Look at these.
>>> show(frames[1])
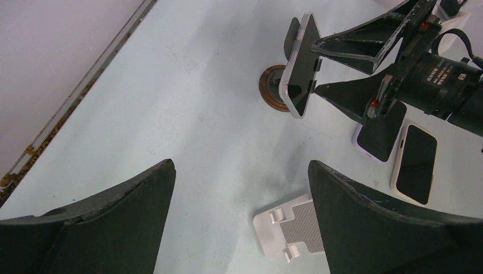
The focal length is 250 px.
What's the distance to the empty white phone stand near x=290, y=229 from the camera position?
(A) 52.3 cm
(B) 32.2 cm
(B) 32.2 cm
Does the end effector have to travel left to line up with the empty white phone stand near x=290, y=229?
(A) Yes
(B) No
(B) No
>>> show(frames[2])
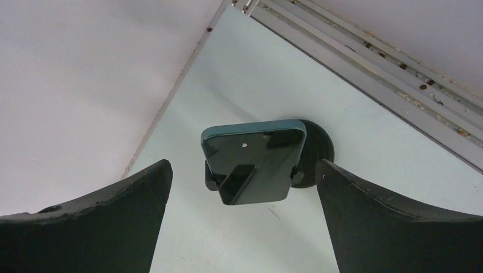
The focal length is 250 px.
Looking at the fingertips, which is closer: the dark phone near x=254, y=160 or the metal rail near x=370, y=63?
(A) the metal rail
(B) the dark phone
(B) the dark phone
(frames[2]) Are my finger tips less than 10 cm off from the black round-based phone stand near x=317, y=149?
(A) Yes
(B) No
(B) No
